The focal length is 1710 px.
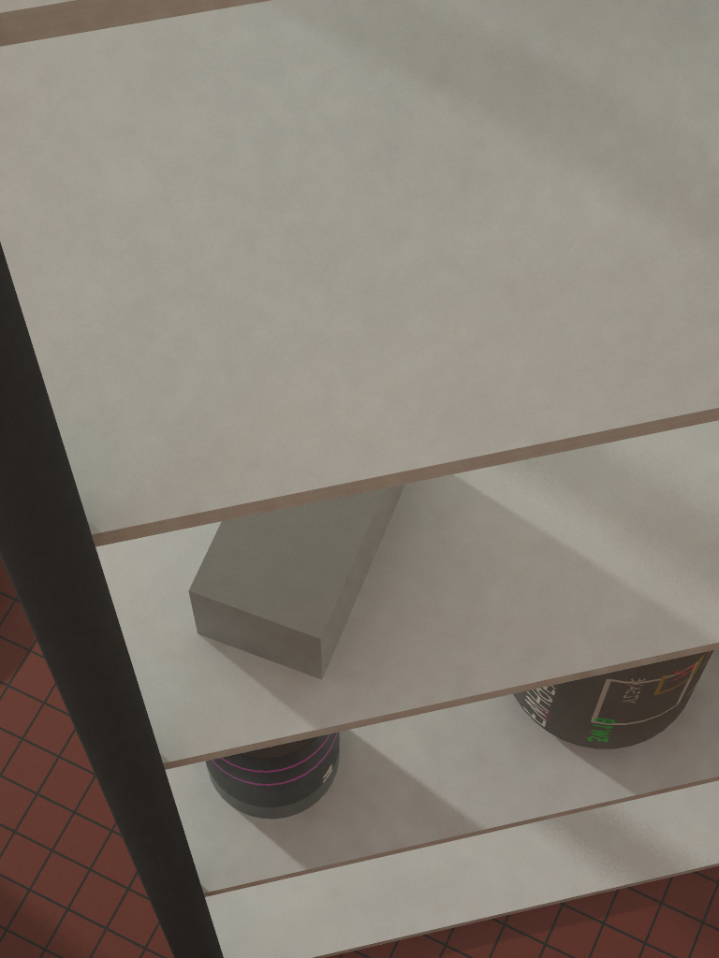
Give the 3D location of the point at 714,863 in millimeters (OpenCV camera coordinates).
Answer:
(160, 173, 771)

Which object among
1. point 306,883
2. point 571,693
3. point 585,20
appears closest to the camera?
point 585,20

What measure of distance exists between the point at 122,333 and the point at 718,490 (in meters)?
0.224

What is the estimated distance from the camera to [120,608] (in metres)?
0.503

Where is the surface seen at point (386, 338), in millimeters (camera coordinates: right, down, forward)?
(6, -31, 371)

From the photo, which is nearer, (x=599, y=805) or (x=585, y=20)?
(x=585, y=20)

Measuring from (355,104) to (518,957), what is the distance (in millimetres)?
472

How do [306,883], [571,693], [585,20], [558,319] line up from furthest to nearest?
[306,883] → [571,693] → [585,20] → [558,319]

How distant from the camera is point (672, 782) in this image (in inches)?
24.96

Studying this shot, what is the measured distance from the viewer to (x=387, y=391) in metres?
0.365

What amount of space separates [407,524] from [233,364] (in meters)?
0.159

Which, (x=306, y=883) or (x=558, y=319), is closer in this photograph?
(x=558, y=319)

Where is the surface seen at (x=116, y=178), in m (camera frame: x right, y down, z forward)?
(-0.055, -0.069, 0.390)

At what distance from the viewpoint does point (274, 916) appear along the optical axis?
0.759 metres

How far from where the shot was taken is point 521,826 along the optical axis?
0.778 metres

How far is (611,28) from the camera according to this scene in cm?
41.1

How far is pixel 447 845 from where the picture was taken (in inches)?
30.48

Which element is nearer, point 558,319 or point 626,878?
point 558,319

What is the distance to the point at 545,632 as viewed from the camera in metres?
0.500

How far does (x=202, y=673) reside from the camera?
1.620ft

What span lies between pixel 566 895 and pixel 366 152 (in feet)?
1.517

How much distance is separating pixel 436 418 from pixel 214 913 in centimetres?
45.5

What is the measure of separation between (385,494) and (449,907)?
33.1cm
